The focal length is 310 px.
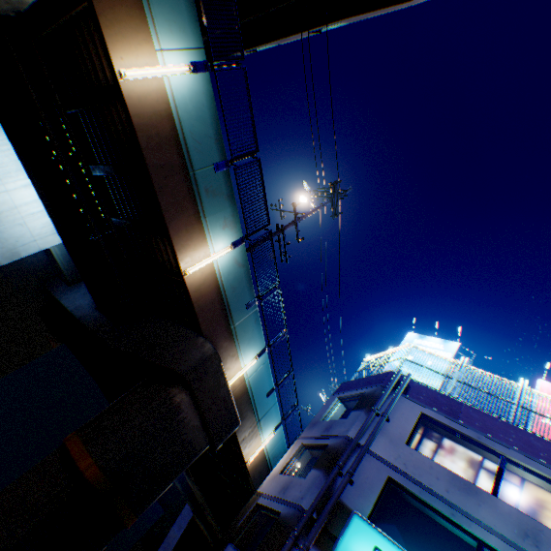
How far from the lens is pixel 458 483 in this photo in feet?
34.0

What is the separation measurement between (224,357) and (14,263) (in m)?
11.9

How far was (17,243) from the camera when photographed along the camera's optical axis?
507 inches

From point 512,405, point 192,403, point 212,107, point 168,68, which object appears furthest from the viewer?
point 512,405

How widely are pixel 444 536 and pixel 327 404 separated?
22.7 ft

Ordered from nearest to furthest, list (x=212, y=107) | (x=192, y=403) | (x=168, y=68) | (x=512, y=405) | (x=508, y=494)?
(x=168, y=68)
(x=212, y=107)
(x=192, y=403)
(x=508, y=494)
(x=512, y=405)

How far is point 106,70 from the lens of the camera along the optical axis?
715cm

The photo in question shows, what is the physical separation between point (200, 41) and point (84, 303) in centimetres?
1116

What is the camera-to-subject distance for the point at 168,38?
23.5 ft

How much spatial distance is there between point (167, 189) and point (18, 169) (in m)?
8.98

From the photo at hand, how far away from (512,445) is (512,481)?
1.10 m

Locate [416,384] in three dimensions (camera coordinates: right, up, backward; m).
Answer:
(6.09, -4.73, -13.73)

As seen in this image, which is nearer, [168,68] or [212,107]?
[168,68]

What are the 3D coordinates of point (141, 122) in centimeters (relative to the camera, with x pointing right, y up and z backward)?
(-320, 364, -721)

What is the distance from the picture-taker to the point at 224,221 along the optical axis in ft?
32.2

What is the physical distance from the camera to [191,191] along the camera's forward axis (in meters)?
8.67

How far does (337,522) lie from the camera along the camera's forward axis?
9.85m

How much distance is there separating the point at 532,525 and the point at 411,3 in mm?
21163

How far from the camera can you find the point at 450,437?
1226 cm

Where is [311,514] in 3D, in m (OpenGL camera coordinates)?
(1.09, -7.46, -9.83)

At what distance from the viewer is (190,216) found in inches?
349

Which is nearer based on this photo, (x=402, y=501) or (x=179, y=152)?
(x=179, y=152)

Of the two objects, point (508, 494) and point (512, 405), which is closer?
point (508, 494)
